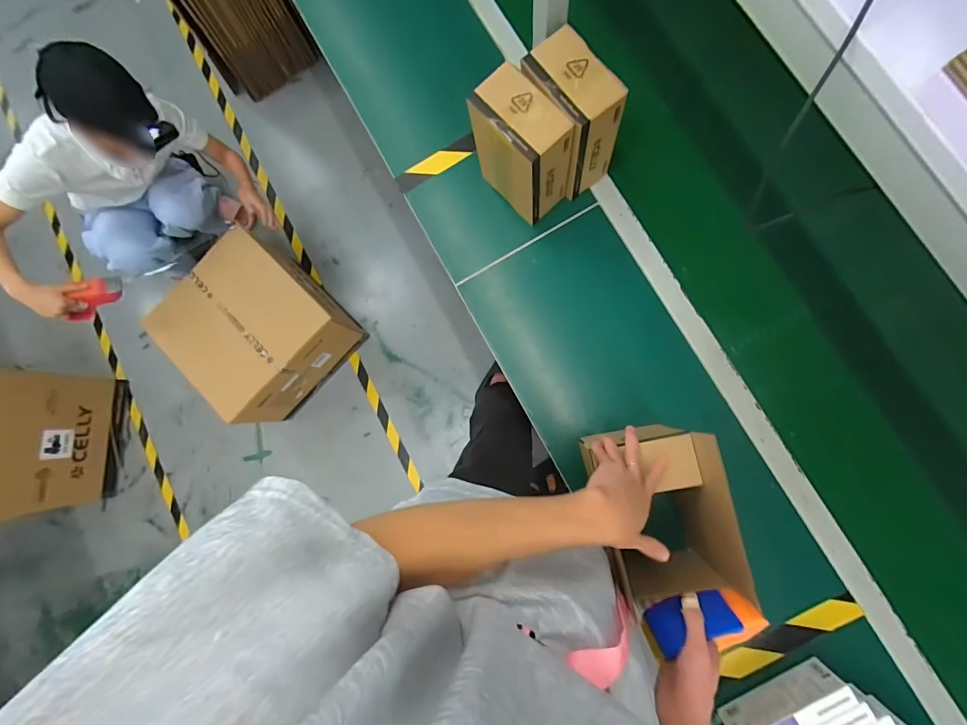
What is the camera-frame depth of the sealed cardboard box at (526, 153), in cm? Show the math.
Edges: (469, 97), (565, 196)
Physical span across the line of sight ~ 21.8 cm
Span in pixels = sqrt((565 - 469)**2 + (196 - 97)**2) = 138 px
Focal length ~ 420 px
Distance = focal length * physical span / span in pixels = 420 * 21.8 / 138 = 66.3 cm
